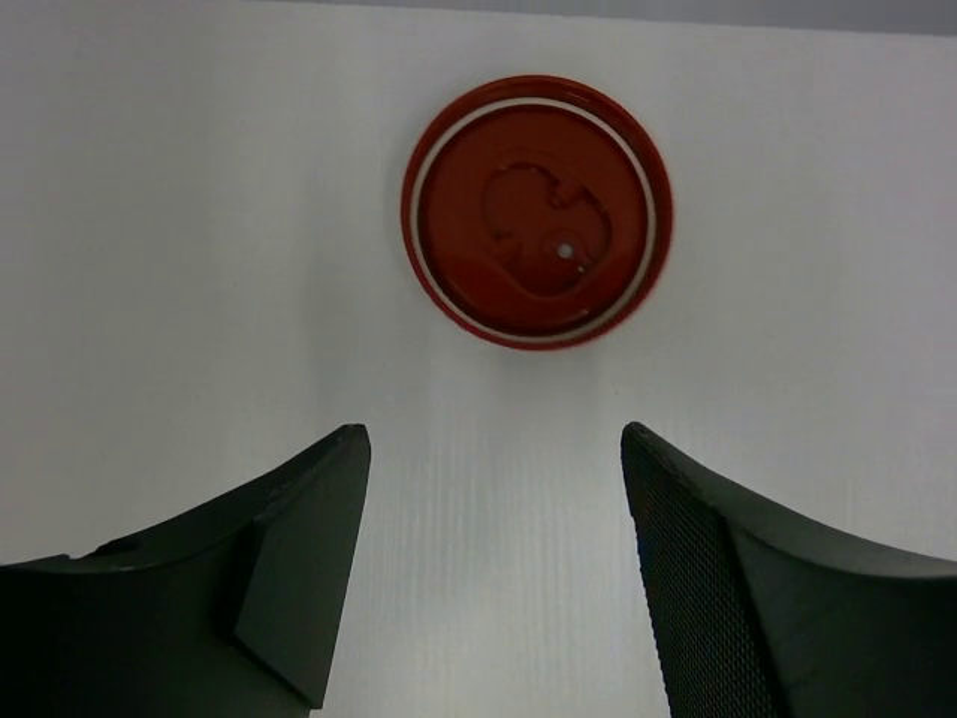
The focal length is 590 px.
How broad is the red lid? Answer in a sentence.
My estimate is 11.6 cm.
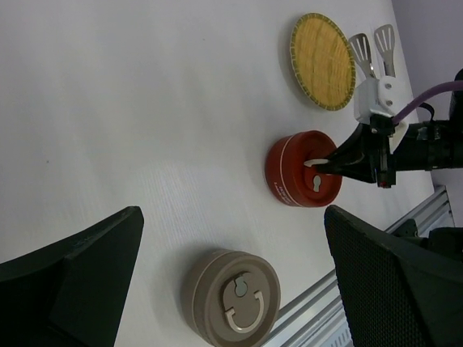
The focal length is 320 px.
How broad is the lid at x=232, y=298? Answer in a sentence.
My estimate is 12.4 cm.
